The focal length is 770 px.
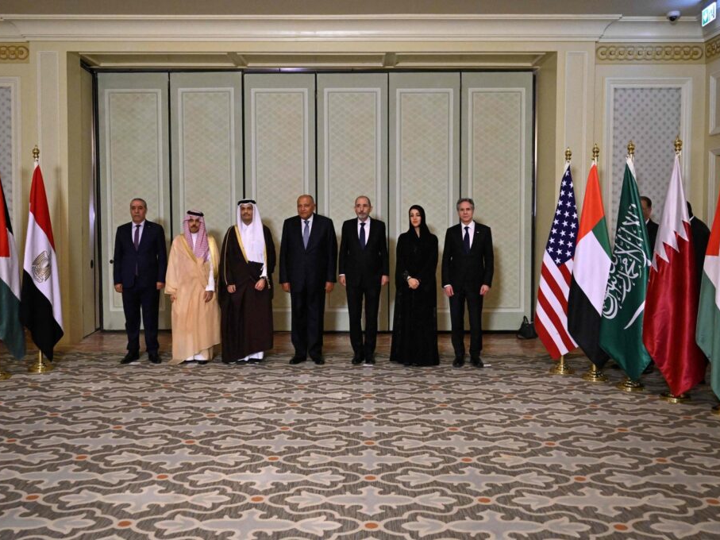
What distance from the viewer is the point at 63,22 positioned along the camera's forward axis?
807 centimetres

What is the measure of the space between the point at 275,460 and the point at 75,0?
534cm

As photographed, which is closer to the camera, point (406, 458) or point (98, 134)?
point (406, 458)

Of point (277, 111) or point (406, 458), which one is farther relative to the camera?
point (277, 111)

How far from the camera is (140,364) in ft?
24.0

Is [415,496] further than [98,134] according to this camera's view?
No

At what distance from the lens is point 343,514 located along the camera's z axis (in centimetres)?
363

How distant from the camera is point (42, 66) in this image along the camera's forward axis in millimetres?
8178

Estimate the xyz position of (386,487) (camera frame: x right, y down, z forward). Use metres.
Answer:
(0.14, 1.13, 4.00)

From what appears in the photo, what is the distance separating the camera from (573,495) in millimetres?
3893

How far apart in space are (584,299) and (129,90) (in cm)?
583

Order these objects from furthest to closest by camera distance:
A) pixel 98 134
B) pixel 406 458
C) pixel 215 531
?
pixel 98 134
pixel 406 458
pixel 215 531

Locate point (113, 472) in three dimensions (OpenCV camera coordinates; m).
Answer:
(-1.36, 1.12, 4.21)

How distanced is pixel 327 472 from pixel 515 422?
5.35ft

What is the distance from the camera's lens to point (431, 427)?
5.15 metres

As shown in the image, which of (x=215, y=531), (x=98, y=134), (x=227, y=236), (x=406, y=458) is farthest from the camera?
(x=98, y=134)

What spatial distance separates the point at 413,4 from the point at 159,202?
382 cm

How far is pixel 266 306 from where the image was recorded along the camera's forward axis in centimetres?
744

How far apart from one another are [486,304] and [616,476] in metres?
5.17

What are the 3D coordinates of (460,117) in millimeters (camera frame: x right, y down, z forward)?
(1200, -1835, 9236)

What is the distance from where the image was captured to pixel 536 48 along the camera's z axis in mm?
8296

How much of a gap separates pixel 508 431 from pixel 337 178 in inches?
193

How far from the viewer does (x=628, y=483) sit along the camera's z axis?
4.09 metres
